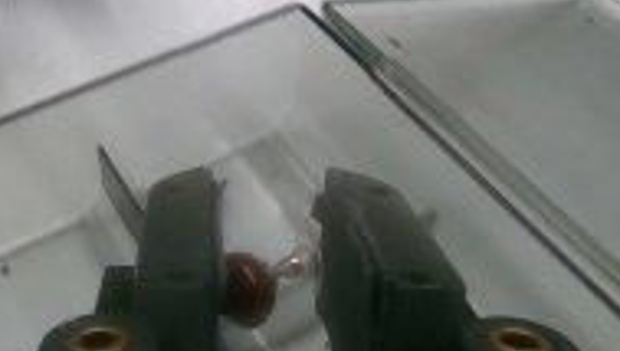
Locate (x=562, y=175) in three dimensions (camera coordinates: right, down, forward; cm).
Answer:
(7.0, 0.0, 21.2)

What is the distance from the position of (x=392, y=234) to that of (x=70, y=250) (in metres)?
0.124

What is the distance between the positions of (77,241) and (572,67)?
0.541 feet

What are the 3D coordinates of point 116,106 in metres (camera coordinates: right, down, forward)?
(-0.047, -0.017, 0.169)

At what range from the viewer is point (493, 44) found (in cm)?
24.8

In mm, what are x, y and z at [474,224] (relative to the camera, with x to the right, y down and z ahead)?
(43, 13, 198)

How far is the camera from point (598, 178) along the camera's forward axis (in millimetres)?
213

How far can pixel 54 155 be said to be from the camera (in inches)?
6.64

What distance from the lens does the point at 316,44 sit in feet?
0.604

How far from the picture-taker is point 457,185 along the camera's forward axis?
20.4 centimetres

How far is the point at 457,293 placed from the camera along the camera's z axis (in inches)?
2.91

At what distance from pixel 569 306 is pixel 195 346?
13.6 cm

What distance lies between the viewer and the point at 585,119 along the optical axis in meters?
0.228

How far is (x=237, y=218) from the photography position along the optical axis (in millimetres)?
194

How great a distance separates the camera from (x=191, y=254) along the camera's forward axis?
0.257ft

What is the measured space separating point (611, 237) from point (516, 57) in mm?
72
